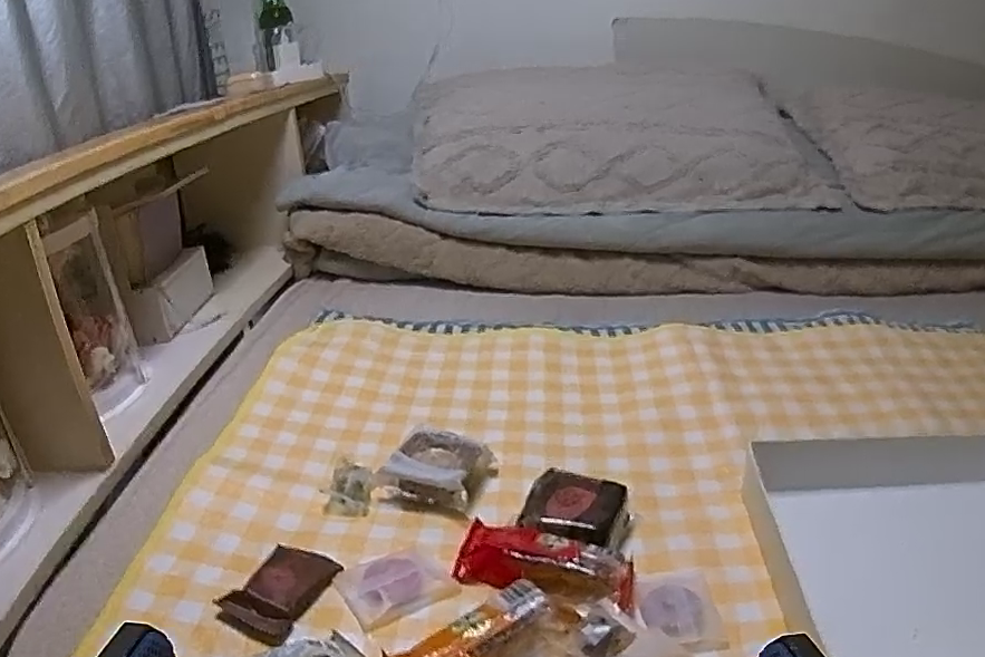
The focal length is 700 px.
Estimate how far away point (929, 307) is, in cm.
88.9
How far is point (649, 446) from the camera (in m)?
0.634
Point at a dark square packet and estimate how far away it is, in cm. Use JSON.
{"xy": [572, 502], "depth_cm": 52.9}
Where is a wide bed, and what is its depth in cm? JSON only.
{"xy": [686, 303], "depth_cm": 95.6}
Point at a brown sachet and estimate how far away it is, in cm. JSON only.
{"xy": [280, 589], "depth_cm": 46.9}
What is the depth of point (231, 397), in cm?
74.0
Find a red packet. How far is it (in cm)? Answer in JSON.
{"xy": [531, 556], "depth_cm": 48.4}
